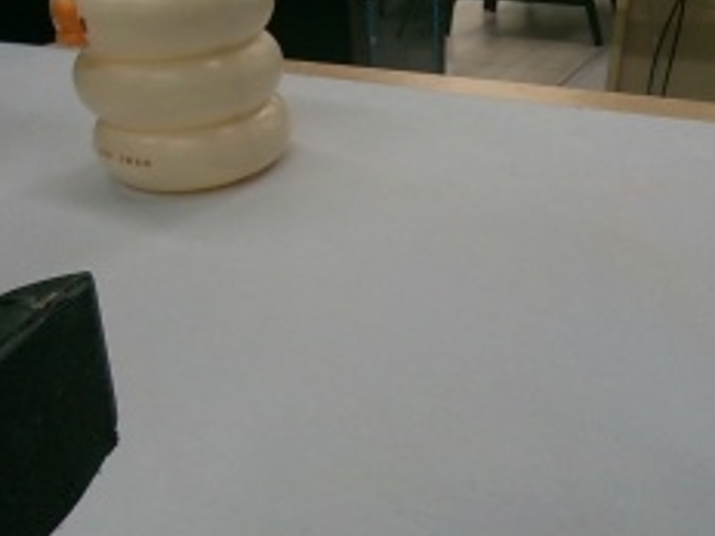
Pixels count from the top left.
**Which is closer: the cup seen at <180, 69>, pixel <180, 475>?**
pixel <180, 475>

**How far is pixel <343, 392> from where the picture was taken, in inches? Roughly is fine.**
That's 8 in.

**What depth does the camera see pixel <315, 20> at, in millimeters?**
About 1570 mm.

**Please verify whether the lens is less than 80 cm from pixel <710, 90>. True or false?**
false

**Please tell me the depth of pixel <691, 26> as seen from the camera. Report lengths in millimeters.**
Roughly 1377 mm from the viewpoint.

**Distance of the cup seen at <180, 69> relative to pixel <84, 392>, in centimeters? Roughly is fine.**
roughly 26 cm

